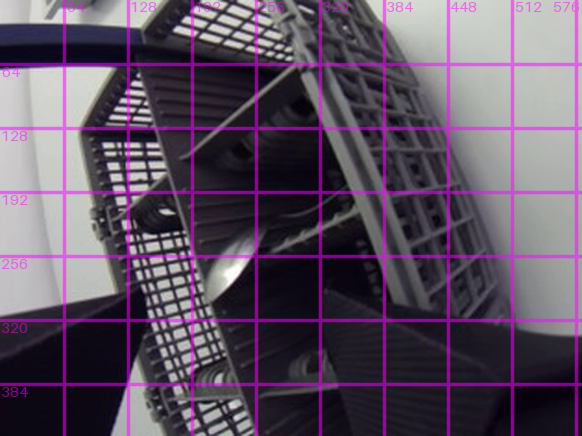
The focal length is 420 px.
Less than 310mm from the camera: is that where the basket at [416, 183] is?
Yes.

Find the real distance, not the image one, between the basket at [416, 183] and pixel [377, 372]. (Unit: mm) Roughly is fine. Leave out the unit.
70

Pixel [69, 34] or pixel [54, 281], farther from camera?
pixel [54, 281]

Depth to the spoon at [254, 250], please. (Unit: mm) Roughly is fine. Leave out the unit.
139

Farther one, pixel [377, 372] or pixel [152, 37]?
pixel [152, 37]

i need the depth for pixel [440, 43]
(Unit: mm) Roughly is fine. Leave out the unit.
199

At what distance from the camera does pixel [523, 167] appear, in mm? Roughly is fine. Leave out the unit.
182

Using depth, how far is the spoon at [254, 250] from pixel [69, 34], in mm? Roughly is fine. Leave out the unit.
110

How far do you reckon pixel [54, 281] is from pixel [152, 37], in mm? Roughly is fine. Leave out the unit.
569

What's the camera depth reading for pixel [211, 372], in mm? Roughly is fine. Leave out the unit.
197

